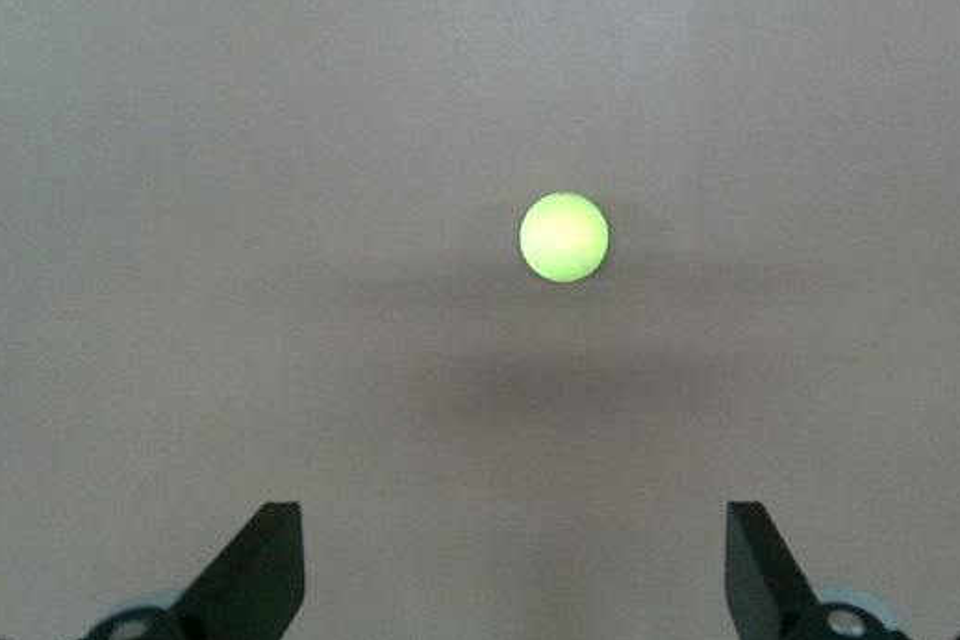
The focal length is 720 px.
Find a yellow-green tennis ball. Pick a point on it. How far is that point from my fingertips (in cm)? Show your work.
Where the fingertips would meet: pixel (516, 513), depth ≈ 16.4 cm
Yellow-green tennis ball: pixel (562, 232), depth ≈ 51.6 cm
Forward = object depth - fingertip depth = 51.6 - 16.4 = 35.2 cm
Right of the fingertips ≈ 1.1 cm
Down from the fingertips ≈ -6.9 cm
Total distance = √(forward² + right² + down²) = √(35.2² + 1.1² + (-6.9)²) = 35.9 cm
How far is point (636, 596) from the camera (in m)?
0.62
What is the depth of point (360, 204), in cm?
56.8
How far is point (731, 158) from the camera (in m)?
0.56
